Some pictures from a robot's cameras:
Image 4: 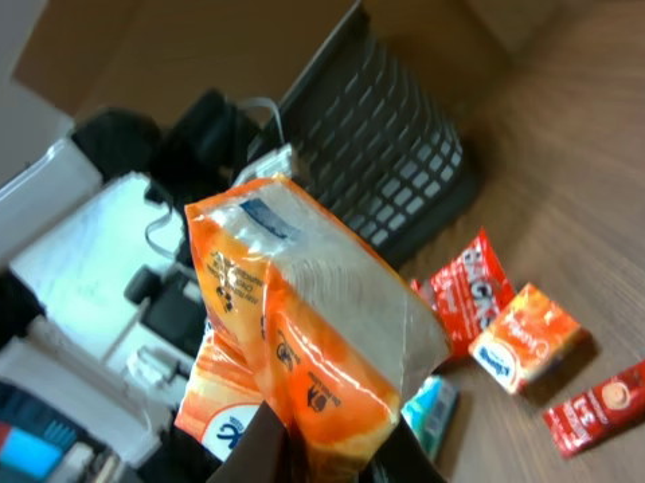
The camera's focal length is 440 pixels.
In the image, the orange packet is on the right.
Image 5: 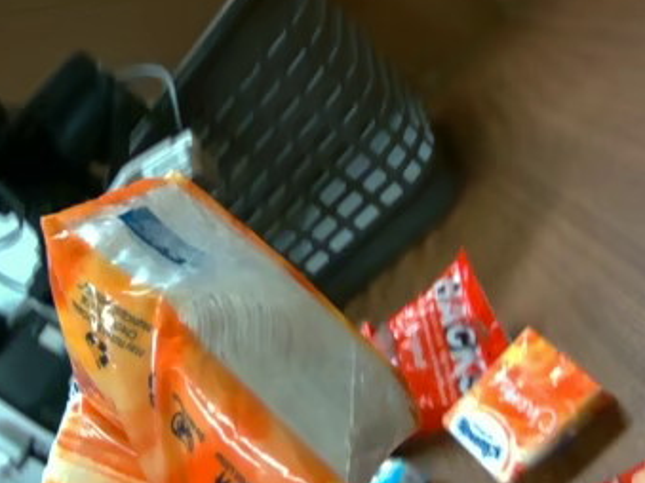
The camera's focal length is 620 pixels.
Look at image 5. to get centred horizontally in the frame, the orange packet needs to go left.
